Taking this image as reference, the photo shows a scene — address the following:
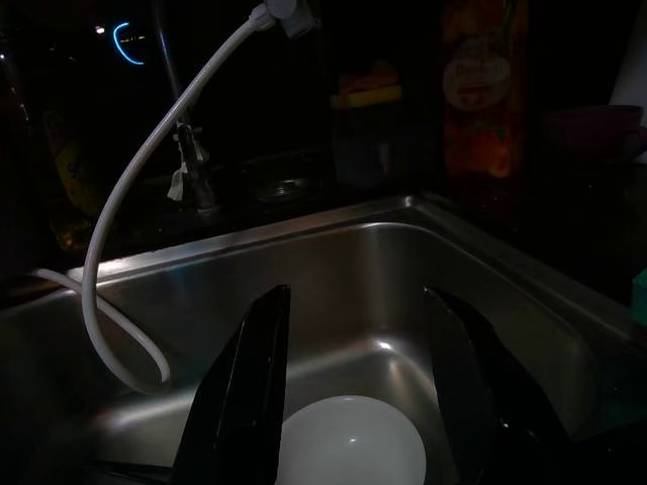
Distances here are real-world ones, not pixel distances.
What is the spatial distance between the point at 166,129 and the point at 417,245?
29.6cm

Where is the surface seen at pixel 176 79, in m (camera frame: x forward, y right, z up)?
(0.466, -0.167, 0.178)

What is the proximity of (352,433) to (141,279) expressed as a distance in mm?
290

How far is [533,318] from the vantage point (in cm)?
31.3

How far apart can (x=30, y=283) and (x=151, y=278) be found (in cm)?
13.0

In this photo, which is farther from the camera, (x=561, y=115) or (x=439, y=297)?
(x=561, y=115)

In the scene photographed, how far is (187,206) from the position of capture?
1.832 ft

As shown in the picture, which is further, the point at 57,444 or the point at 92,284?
the point at 57,444

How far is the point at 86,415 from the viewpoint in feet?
1.595

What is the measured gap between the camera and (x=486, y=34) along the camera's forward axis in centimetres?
43.3

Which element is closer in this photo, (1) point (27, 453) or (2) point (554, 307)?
(2) point (554, 307)

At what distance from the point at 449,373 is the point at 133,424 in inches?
20.29

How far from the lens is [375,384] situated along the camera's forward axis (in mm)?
500

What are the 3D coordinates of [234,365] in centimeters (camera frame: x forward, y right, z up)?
(7.4, -1.6, -2.4)

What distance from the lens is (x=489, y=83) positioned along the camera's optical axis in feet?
1.465

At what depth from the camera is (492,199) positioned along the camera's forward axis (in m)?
0.438

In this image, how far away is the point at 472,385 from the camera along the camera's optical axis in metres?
0.077

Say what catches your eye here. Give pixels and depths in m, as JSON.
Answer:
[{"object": "bowl", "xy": [349, 453], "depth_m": 0.419}]
